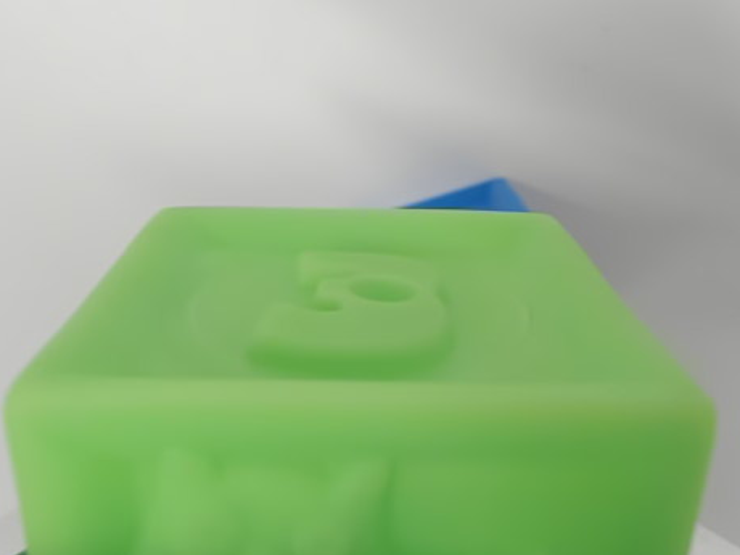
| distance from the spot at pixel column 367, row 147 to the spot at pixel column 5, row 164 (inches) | 4.0 |
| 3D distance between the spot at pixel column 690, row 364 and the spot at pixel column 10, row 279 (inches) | 8.0 |
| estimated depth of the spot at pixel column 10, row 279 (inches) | 9.4 |
